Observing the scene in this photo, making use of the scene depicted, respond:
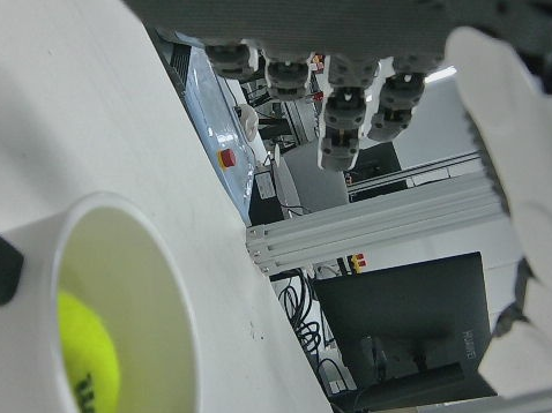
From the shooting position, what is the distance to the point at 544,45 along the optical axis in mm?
71

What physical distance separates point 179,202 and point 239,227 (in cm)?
18.7

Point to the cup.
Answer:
(151,290)

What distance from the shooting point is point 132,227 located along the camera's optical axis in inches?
9.00

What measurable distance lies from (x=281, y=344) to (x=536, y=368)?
0.62 m

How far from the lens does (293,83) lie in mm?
213

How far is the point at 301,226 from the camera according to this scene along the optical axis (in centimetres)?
66.6

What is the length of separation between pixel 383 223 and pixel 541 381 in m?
0.51

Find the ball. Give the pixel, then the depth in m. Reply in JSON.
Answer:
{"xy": [87, 370], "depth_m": 0.208}

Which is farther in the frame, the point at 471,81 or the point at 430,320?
the point at 430,320

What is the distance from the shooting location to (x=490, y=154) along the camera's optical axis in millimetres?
91

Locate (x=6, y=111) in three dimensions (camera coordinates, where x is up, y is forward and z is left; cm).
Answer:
(5.0, 28.1, 14.1)

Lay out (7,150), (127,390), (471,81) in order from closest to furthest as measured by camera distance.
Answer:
(471,81) < (127,390) < (7,150)

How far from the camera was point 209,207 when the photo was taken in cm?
58.0

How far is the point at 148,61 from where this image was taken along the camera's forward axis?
0.50 m

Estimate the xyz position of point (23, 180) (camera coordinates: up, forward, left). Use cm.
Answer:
(1.4, 28.2, 13.2)

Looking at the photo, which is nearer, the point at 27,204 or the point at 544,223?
the point at 544,223

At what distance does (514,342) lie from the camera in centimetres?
13.2
